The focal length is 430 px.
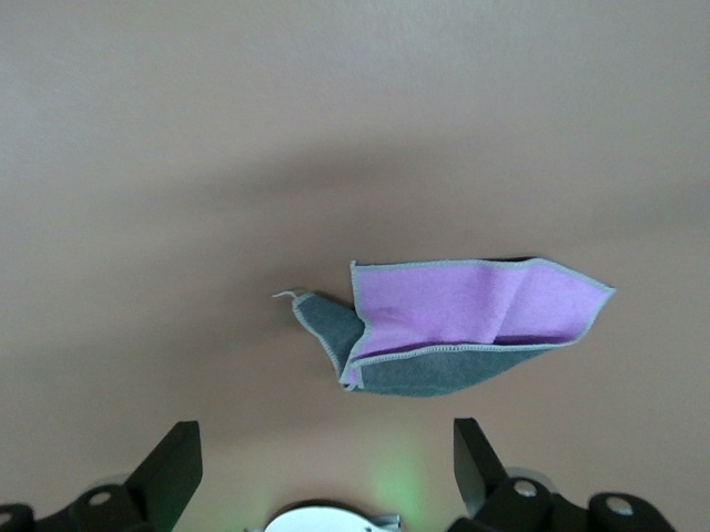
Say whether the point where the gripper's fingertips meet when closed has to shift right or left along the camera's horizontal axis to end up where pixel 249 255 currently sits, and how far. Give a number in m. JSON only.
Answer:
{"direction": "left", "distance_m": 0.082}

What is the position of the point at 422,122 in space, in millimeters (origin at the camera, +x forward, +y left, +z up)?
(315, -47, 107)

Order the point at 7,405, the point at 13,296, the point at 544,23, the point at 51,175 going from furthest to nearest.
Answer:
the point at 7,405, the point at 13,296, the point at 51,175, the point at 544,23

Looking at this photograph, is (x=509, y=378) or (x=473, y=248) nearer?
(x=473, y=248)

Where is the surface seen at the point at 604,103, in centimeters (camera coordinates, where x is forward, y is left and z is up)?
(30.4, -17.6, 11.8)

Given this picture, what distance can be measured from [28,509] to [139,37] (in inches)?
12.03

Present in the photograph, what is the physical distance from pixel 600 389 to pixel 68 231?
19.93 inches

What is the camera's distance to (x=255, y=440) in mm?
458

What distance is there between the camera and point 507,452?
1.478 ft

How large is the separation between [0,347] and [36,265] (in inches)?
4.37

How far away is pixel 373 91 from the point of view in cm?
30.7

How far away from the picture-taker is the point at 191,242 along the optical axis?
363 mm

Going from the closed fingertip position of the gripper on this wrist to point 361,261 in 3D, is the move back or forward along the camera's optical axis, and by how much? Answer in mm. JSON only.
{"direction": "forward", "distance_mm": 201}

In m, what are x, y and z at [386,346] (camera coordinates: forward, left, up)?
(0.383, -0.026, -0.070)

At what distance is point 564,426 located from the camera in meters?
0.432

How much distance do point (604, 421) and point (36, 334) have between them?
0.565 meters

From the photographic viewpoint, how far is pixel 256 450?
46.4 centimetres

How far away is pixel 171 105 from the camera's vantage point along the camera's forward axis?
0.317 meters

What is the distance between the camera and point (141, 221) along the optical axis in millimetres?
357

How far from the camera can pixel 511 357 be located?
0.372 meters

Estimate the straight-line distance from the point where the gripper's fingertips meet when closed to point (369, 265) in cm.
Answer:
21.2

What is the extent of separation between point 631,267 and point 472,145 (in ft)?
0.571

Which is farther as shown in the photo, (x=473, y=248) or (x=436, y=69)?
(x=473, y=248)

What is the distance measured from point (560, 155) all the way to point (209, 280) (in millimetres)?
305

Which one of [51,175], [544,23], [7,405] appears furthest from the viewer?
[7,405]

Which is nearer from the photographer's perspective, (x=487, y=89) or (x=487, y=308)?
(x=487, y=89)

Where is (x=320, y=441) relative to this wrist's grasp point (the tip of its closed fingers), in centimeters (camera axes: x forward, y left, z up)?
(29.1, 2.9, -12.5)
